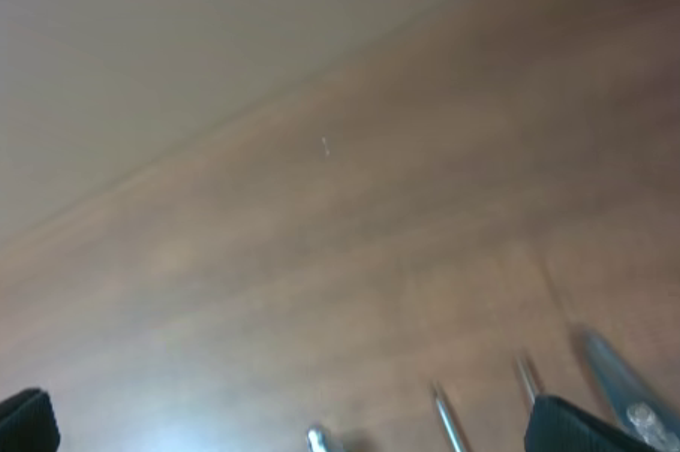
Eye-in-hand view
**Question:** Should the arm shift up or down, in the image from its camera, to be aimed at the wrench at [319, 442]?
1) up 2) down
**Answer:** 2

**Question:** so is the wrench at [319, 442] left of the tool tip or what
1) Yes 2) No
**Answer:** 2

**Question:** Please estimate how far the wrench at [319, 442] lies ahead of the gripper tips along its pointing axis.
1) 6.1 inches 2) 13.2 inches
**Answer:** 1

